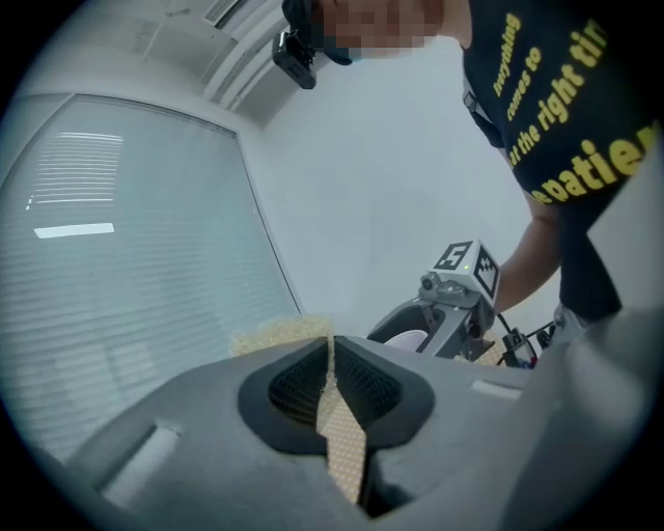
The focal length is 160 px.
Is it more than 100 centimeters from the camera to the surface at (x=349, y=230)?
no
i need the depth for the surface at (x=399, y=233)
Roughly 66.2 centimeters.
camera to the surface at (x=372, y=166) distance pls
Roughly 68.4 centimeters from the viewpoint.
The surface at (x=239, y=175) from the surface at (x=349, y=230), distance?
Around 64.1 centimeters.
